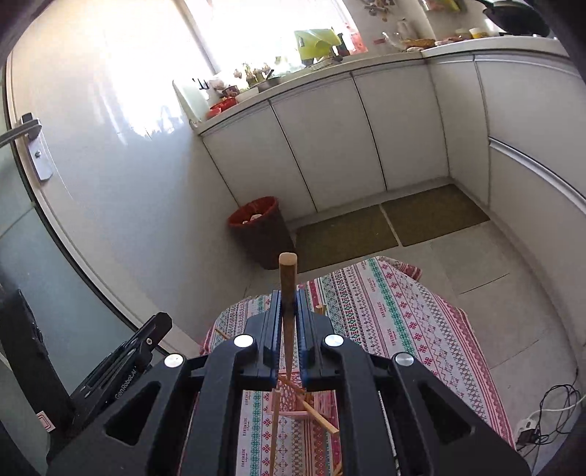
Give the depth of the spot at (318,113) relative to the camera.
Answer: Around 91.9 centimeters.
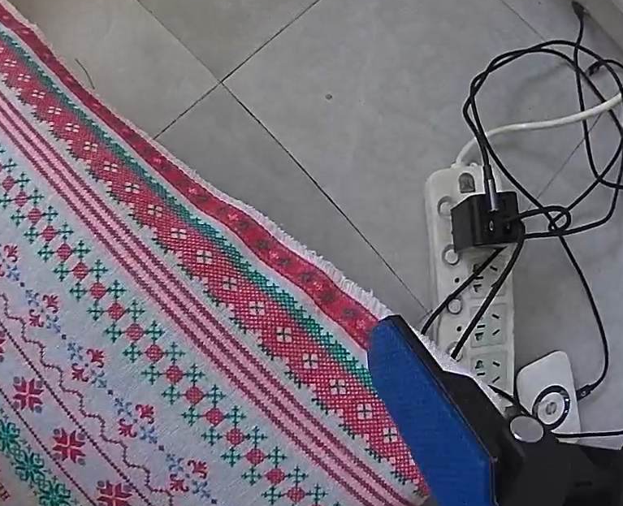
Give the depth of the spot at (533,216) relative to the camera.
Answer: Around 44.0 centimeters.
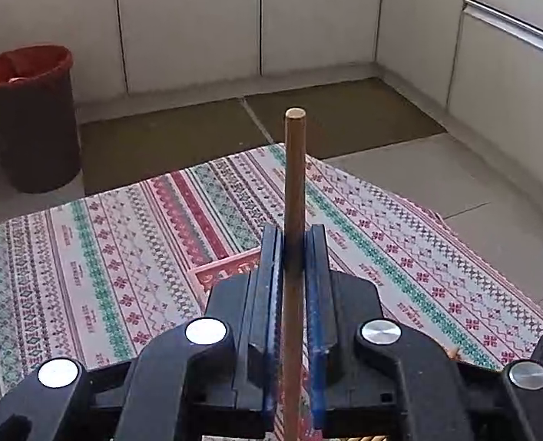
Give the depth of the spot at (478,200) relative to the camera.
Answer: Around 106.4 centimeters.
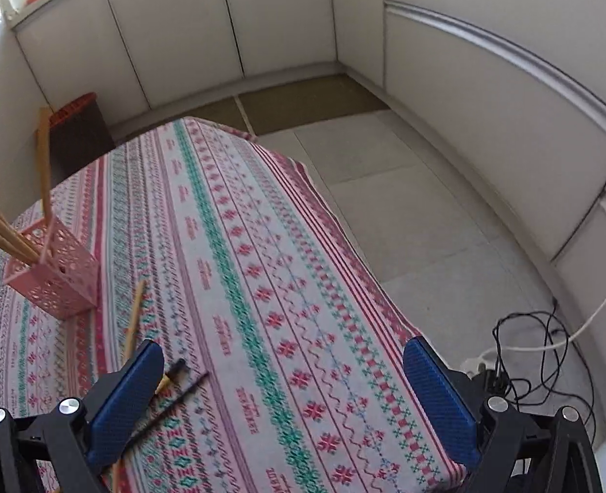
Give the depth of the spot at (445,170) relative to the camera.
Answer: Around 75.4 centimeters.
